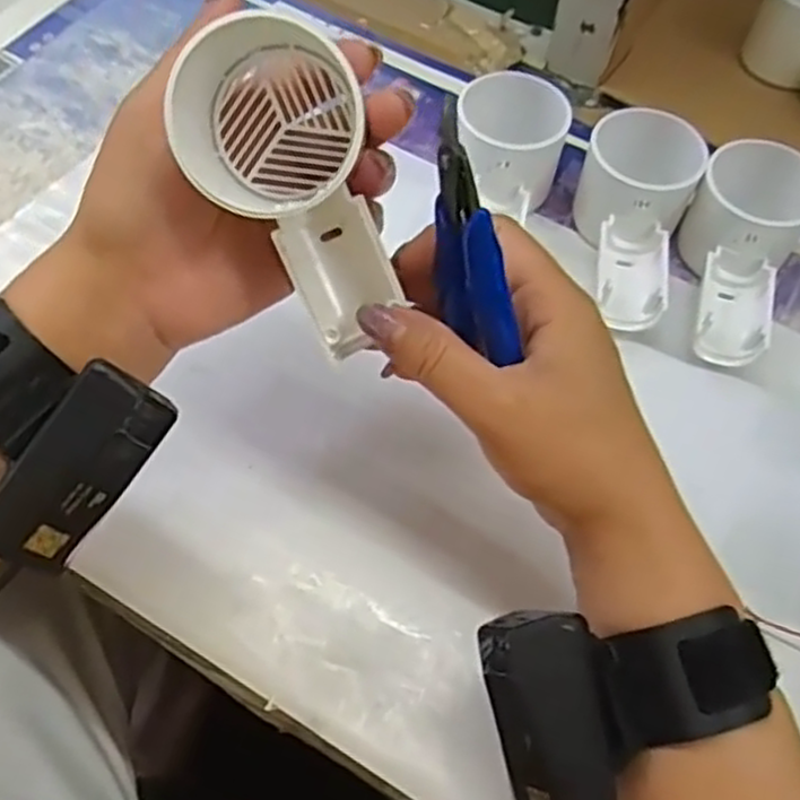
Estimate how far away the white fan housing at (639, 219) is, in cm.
42.9
